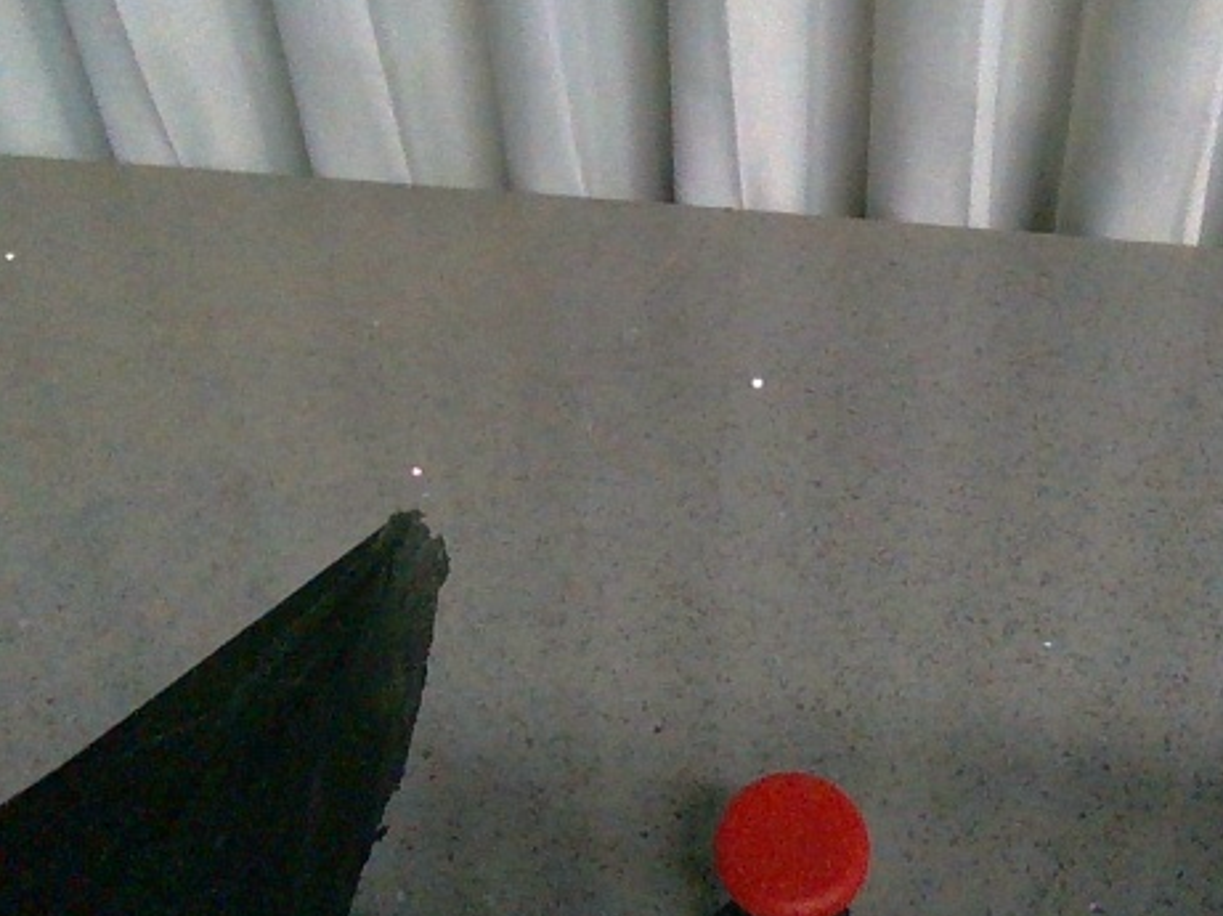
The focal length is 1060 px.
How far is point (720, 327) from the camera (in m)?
0.606
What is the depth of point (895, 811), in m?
0.345
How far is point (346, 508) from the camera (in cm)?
47.3
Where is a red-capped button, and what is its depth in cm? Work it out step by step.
Pixel: (794, 848)
Endpoints: (714, 862), (868, 862)
Apparent size = 868 − 714 = 154 px
Real size ≈ 3.7 cm
Distance from the camera = focal length × real size ÷ apparent size = 1060 × 3.7 ÷ 154 = 25.5 cm
